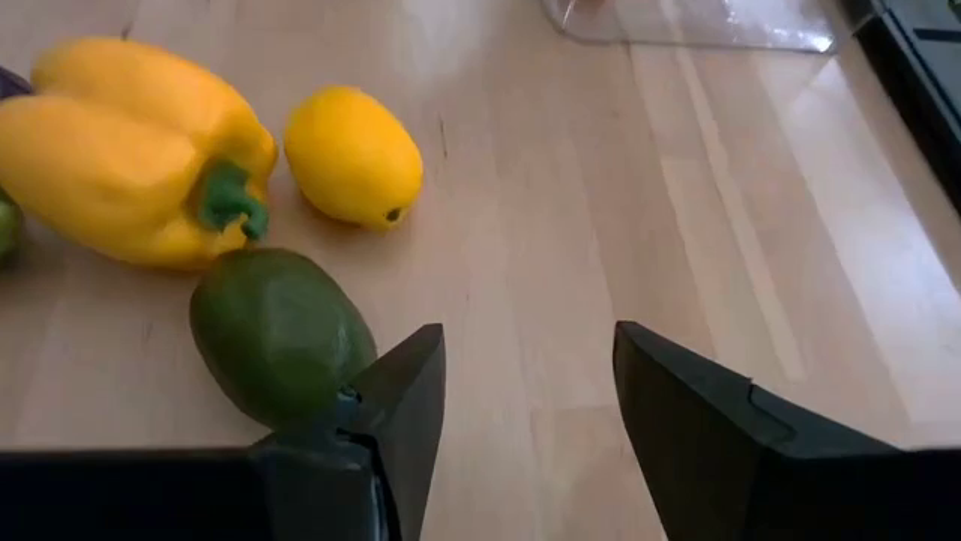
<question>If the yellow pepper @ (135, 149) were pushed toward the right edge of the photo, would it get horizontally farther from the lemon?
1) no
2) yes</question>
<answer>1</answer>
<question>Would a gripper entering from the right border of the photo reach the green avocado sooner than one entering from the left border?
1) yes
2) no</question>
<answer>2</answer>
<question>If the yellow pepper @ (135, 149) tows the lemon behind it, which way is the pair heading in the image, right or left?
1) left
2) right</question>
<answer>1</answer>
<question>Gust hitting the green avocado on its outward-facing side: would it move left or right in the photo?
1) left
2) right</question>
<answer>2</answer>
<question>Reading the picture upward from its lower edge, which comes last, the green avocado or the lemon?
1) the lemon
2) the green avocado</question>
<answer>1</answer>
